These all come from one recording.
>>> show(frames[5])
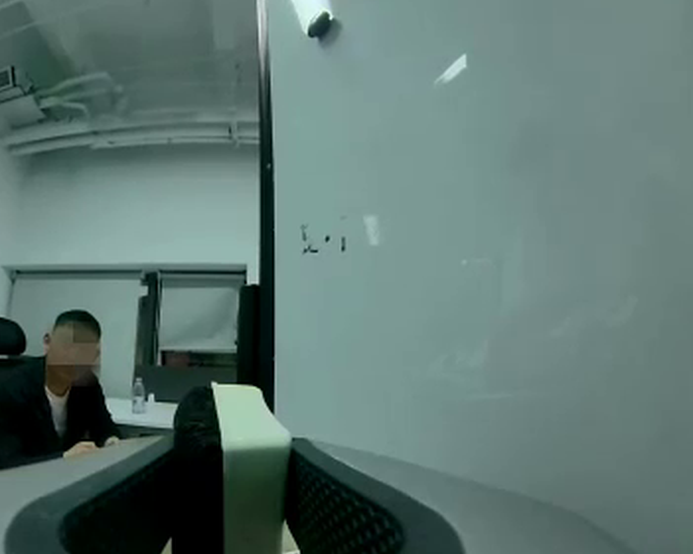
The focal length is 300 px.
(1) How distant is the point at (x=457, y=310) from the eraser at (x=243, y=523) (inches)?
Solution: Around 4.9 in, point to point.
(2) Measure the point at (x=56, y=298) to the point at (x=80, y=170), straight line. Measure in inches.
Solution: 46.4 in or so.
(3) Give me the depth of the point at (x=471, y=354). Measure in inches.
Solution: 5.4 in or so.
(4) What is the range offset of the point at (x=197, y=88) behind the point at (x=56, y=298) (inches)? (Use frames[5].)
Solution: The point at (x=197, y=88) sits 17.7 in further back.
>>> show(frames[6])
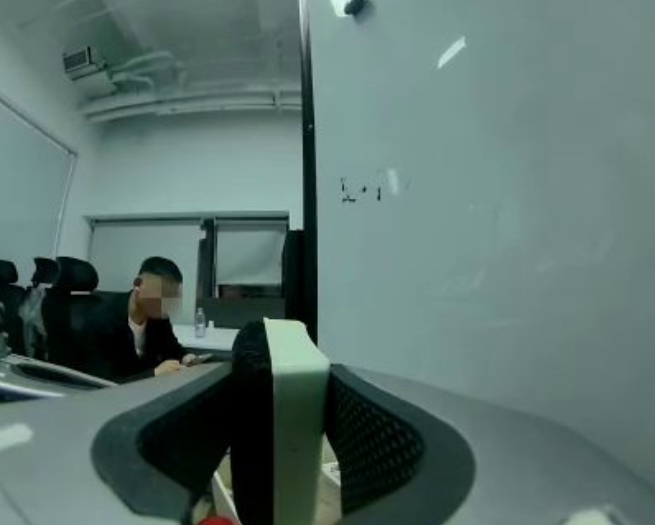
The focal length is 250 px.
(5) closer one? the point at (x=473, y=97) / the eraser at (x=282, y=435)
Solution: The eraser at (x=282, y=435) is closest.
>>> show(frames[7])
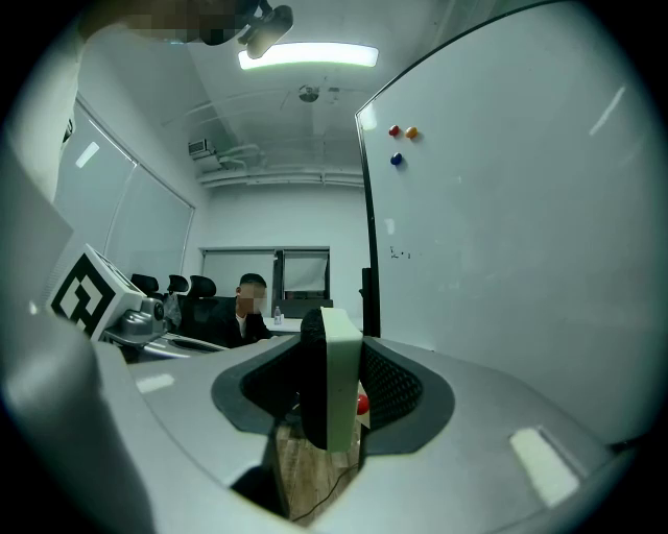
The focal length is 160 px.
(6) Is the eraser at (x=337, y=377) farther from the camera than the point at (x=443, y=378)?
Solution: Yep
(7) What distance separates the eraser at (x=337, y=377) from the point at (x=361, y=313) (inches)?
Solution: 85.9 in
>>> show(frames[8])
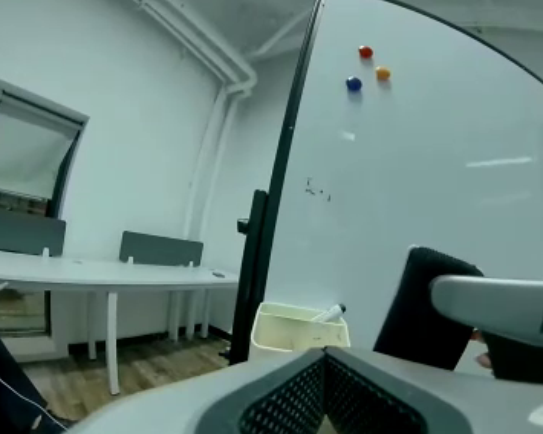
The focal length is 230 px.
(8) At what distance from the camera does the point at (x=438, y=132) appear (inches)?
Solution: 14.0 in from the camera.
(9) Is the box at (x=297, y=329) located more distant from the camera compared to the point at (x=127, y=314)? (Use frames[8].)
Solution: Nope
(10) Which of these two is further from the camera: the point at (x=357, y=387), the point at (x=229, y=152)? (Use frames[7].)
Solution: The point at (x=229, y=152), by depth.
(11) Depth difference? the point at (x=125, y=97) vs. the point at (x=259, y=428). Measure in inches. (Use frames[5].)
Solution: The point at (x=125, y=97) is farther by 64.2 in.
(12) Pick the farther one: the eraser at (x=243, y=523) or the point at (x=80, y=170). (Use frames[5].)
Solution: Looks like the point at (x=80, y=170).
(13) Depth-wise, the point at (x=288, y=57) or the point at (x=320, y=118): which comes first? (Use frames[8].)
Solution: It looks like the point at (x=320, y=118) is nearer.
